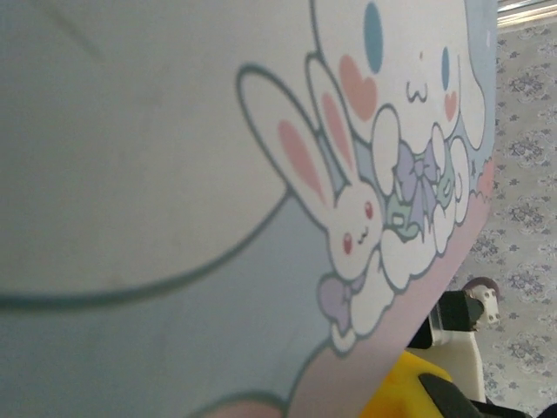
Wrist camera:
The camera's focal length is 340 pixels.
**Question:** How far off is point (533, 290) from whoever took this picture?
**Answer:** 56.5 cm.

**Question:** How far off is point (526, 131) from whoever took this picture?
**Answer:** 58.9 cm.

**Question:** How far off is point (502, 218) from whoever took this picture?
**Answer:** 59.6 cm.

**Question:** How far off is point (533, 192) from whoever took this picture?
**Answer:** 57.8 cm.

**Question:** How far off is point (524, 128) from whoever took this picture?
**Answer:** 59.2 cm.

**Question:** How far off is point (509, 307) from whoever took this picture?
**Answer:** 57.8 cm.

